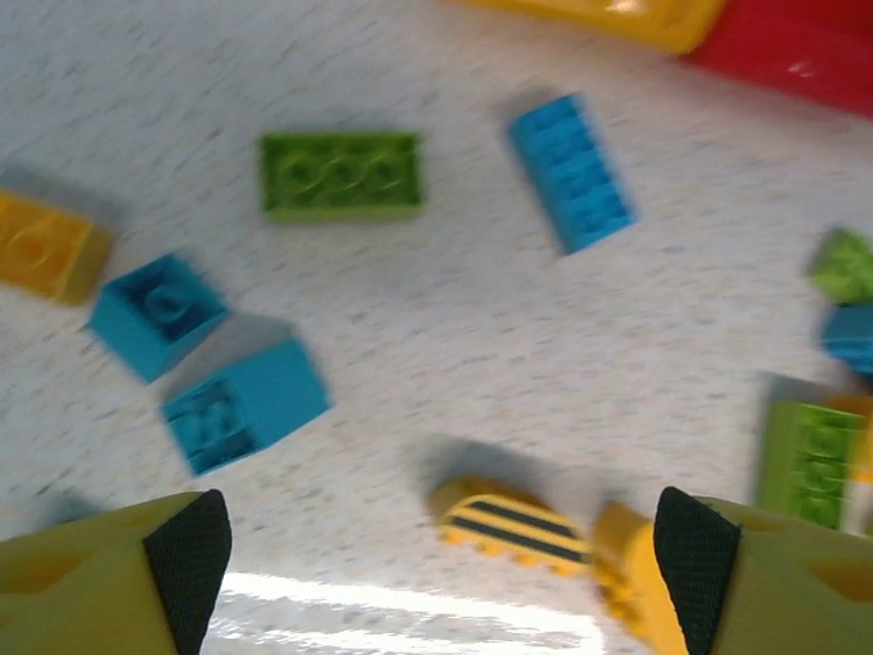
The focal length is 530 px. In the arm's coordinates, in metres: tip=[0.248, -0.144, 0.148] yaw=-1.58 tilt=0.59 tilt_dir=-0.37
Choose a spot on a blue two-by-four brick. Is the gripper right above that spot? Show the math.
Blue two-by-four brick: at (268, 395)
Spot straight below the gripper: (370, 431)
Offset right in the image ≈ -0.040 m
Offset up in the image ≈ 0.018 m
Image right, in the arm's axes = (cos(yaw), sin(yaw)) = (cos(-1.58), sin(-1.58)) = (-0.009, -1.000)
Image up, in the arm's axes = (-sin(yaw), cos(yaw)) = (1.000, -0.009)
Move = offset right * image right + offset up * image up = -0.040 * (-0.009, -1.000) + 0.018 * (1.000, -0.009) = (0.018, 0.040) m
New position = tip + move = (0.248, -0.144) + (0.018, 0.040) = (0.266, -0.104) m
Distance to move = sqrt(0.018^2 + 0.040^2) = 0.044 m
Lined up (within 0.02 m)? 0.044 >= 0.02, so no
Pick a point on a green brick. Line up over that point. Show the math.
Green brick: at (356, 176)
Spot straight below the gripper: (370, 431)
Offset right in the image ≈ -0.009 m
Offset up in the image ≈ 0.103 m
Image right, in the arm's axes = (cos(yaw), sin(yaw)) = (cos(-1.58), sin(-1.58)) = (-0.009, -1.000)
Image up, in the arm's axes = (-sin(yaw), cos(yaw)) = (1.000, -0.009)
Move = offset right * image right + offset up * image up = -0.009 * (-0.009, -1.000) + 0.103 * (1.000, -0.009) = (0.103, 0.008) m
New position = tip + move = (0.248, -0.144) + (0.103, 0.008) = (0.351, -0.136) m
Distance to move = sqrt(0.103^2 + 0.008^2) = 0.103 m
Lined up before the move (within 0.02 m)? 0.103 >= 0.02, so no
